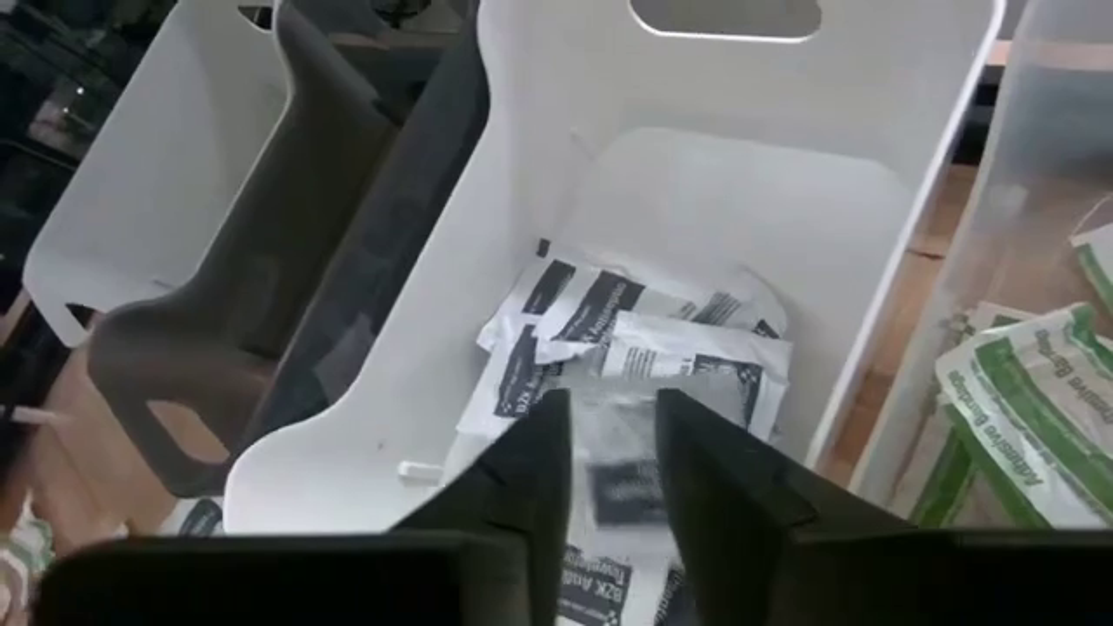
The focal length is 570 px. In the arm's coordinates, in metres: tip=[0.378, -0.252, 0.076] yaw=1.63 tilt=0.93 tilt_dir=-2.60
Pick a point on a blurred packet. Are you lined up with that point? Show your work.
Blurred packet: at (613, 496)
Spot straight below the gripper: (732, 464)
Gap right in the image ≈ -0.028 m
Gap up in the image ≈ -0.009 m
Image right, in the arm's axes = (cos(yaw), sin(yaw)) = (cos(1.63), sin(1.63)) = (-0.059, 0.998)
Image up, in the arm's axes = (-sin(yaw), cos(yaw)) = (-0.998, -0.059)
Move = gap right · image right + gap up · image up = -0.028 · (-0.059, 0.998) + (-0.009) · (-0.998, -0.059) = (0.011, -0.027) m
Goal = tip + move = (0.378, -0.252) + (0.011, -0.027) = (0.389, -0.279) m
Length of the move = √(0.011² + (-0.027)²) = 0.029 m
Lined up (within 0.02 m)? 0.029 ≥ 0.02, so no
